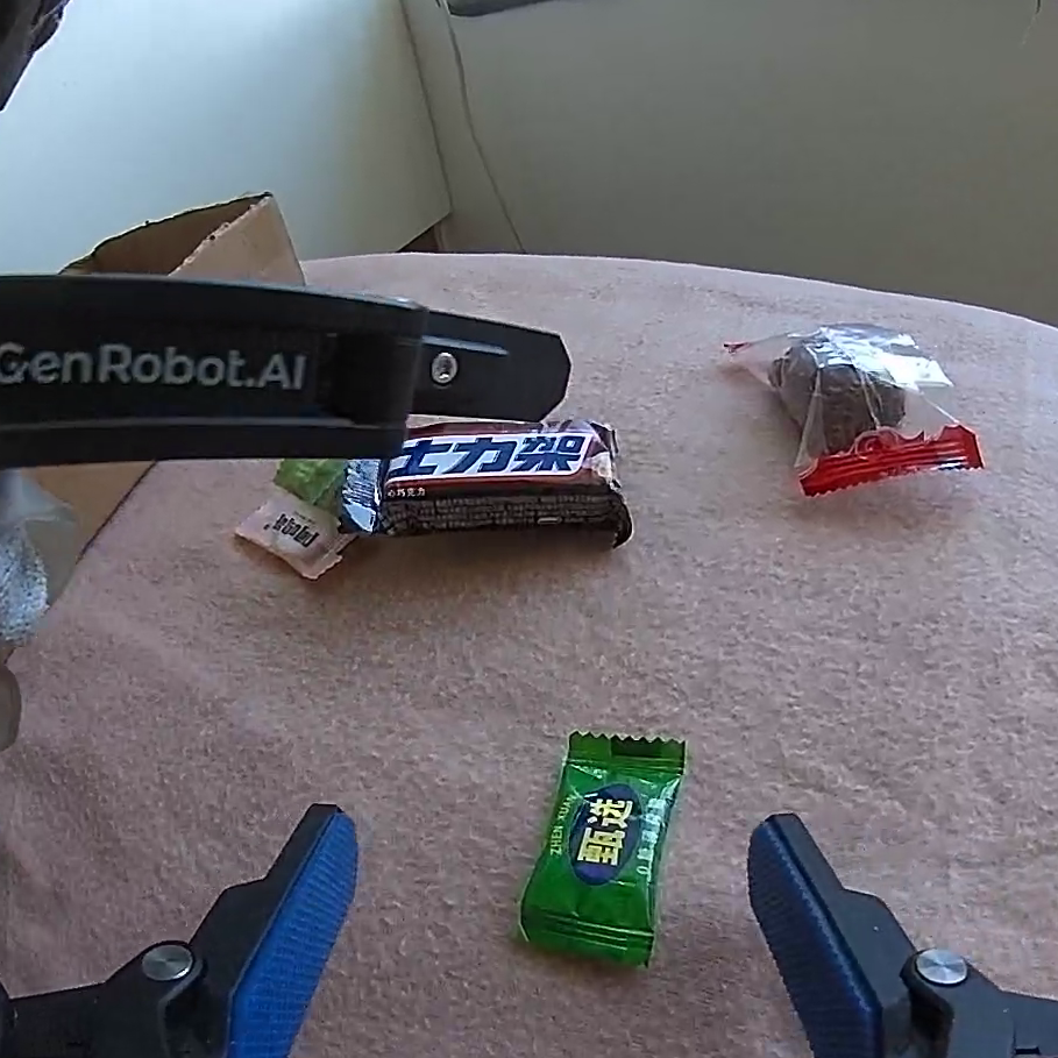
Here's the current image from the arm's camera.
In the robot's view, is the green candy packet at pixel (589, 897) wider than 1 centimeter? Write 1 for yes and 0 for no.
1

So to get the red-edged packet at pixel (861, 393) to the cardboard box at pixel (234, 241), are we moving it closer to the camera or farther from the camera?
farther

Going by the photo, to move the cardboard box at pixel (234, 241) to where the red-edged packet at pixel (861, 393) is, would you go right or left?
right

